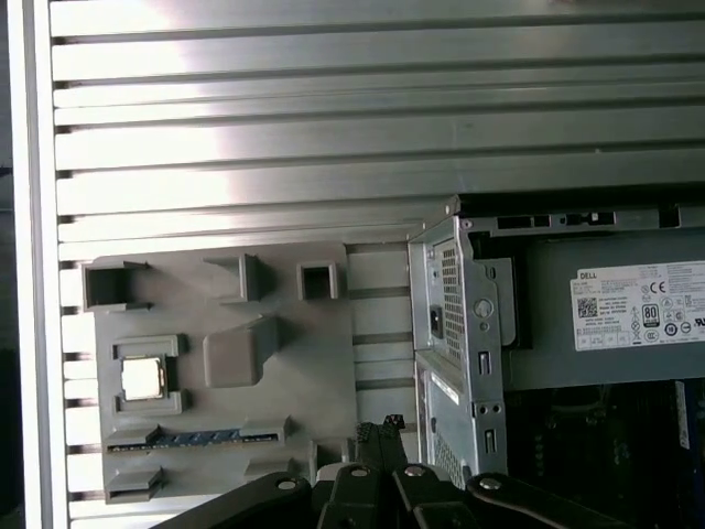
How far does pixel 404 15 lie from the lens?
391mm

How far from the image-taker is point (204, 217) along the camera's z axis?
38.3cm

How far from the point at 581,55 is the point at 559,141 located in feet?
0.271

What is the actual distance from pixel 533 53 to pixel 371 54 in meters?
0.148

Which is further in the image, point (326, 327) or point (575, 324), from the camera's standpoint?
point (326, 327)

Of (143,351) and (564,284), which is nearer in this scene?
(564,284)

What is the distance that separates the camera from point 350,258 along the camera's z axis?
15.17 inches

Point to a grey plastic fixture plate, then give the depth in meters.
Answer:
[220,276], 0.374 meters

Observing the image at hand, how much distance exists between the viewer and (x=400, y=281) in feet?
1.265

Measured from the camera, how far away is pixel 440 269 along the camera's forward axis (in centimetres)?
33.1

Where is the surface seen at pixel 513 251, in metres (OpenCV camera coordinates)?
(0.081, -0.009, 0.218)

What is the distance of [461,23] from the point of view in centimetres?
39.2

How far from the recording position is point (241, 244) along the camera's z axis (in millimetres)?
383

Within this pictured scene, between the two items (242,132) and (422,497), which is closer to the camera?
(422,497)

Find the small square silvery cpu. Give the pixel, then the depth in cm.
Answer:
(143, 379), 35.6 cm

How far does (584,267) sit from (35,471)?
45.4 cm

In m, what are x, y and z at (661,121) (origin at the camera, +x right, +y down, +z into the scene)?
(0.284, -0.136, 0.394)

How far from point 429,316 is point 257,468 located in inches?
7.51

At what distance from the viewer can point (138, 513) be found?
0.372 meters
